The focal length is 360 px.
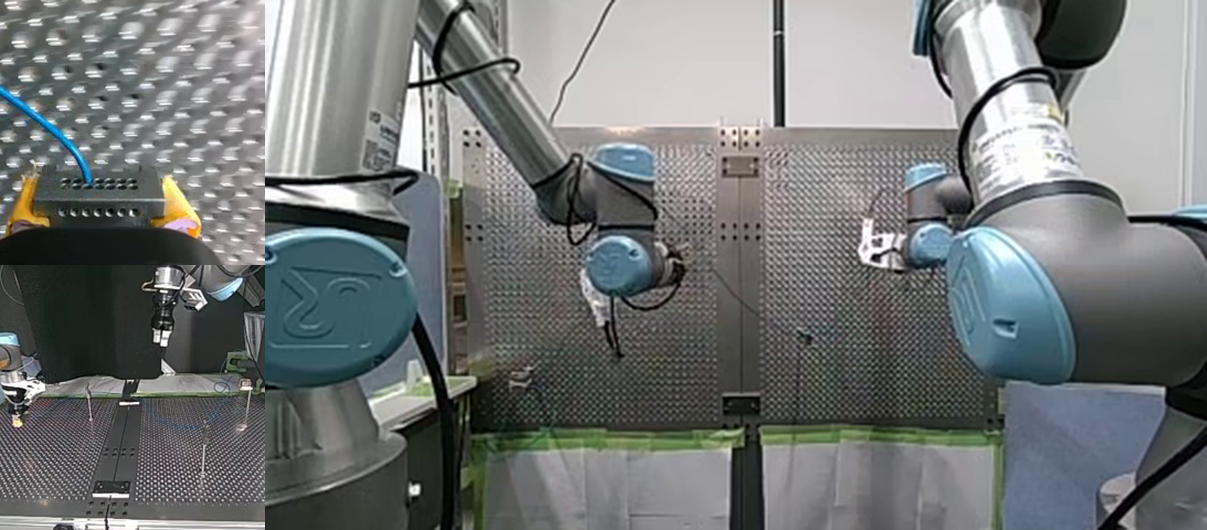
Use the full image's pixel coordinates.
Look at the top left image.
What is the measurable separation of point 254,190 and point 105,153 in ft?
0.333

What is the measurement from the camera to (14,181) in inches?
9.72

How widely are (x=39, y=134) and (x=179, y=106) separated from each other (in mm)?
90

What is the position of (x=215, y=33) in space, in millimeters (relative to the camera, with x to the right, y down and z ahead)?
(43, -53, 200)

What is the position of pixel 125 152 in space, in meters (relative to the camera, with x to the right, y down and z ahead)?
(-0.004, 0.013, 0.235)

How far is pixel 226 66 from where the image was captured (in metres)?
0.208

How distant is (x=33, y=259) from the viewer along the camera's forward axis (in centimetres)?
7.4

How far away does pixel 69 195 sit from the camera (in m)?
0.114

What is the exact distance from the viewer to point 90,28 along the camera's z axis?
0.198 metres

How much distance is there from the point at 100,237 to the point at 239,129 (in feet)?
0.539

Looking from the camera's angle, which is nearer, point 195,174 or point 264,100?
point 264,100

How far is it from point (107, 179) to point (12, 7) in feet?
0.399

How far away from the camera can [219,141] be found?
0.232 metres

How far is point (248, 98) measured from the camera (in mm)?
217

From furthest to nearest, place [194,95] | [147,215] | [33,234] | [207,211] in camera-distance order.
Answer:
[207,211] → [194,95] → [147,215] → [33,234]

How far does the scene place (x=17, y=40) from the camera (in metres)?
0.201

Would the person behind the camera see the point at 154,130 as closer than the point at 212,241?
Yes
